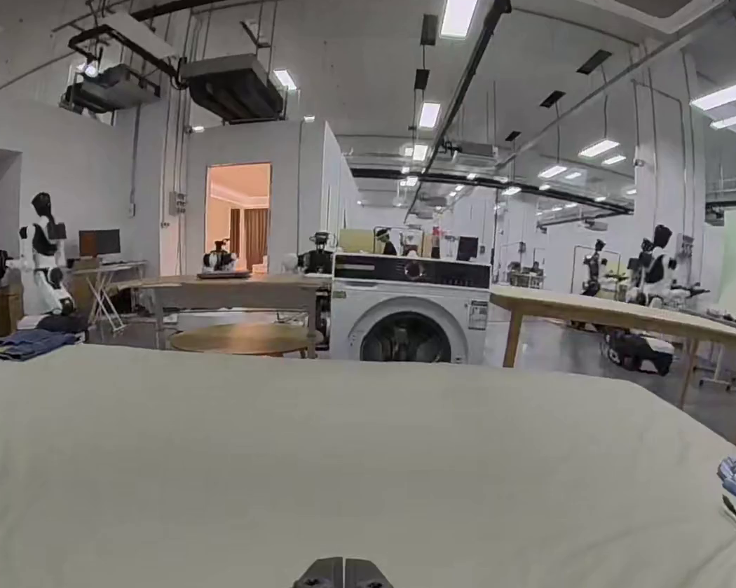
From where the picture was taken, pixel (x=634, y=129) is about 242.7 in away.
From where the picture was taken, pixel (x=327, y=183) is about 264.3 in away.
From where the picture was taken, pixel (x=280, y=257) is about 251.2 in away.
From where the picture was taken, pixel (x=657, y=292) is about 137.4 in away.
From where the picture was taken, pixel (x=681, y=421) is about 27.4 in away.
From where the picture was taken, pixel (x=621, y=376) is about 138.2 in away.
